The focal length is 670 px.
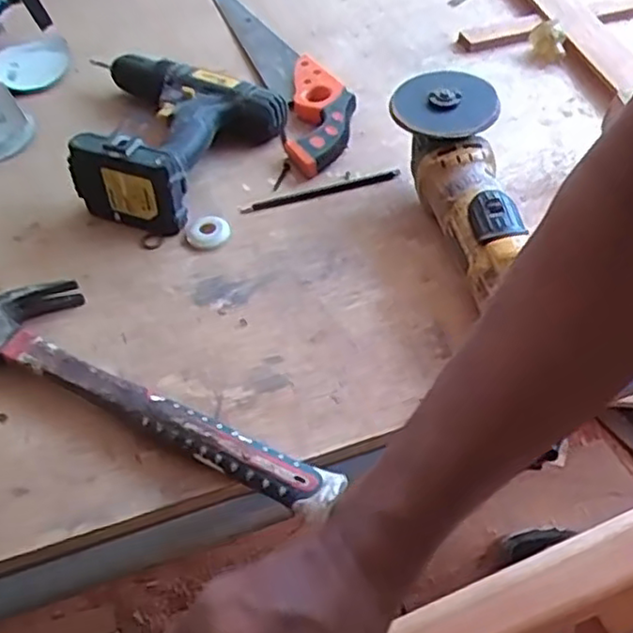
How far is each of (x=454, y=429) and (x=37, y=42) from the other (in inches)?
29.99

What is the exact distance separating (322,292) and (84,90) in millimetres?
404

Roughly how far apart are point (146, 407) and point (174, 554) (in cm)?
11.0

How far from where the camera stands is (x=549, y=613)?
0.444 metres

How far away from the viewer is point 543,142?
69.5 cm

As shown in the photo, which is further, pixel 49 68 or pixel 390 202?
pixel 49 68

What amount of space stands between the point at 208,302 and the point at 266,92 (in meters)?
0.248

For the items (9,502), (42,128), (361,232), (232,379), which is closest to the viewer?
(9,502)

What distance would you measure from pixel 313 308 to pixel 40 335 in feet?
0.714

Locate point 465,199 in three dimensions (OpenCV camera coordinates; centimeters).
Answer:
(12.2, -9.6, 54.8)

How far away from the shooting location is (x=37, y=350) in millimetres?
505

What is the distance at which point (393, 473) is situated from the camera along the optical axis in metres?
0.331

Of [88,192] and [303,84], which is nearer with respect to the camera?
[88,192]

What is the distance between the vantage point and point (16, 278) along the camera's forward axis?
597mm

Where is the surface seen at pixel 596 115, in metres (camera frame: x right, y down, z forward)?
(0.302, -0.216, 0.720)

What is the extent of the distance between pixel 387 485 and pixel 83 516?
23.2cm

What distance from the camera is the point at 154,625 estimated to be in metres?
1.091

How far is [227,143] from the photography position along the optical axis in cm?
68.1

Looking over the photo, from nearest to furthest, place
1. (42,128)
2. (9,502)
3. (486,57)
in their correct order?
1. (9,502)
2. (42,128)
3. (486,57)

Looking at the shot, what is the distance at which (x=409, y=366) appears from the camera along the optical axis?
52.1 cm

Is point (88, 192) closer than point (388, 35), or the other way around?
point (88, 192)

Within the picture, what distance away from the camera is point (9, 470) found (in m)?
0.472

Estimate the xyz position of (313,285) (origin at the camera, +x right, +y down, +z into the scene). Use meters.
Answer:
(-0.003, -0.027, 0.579)
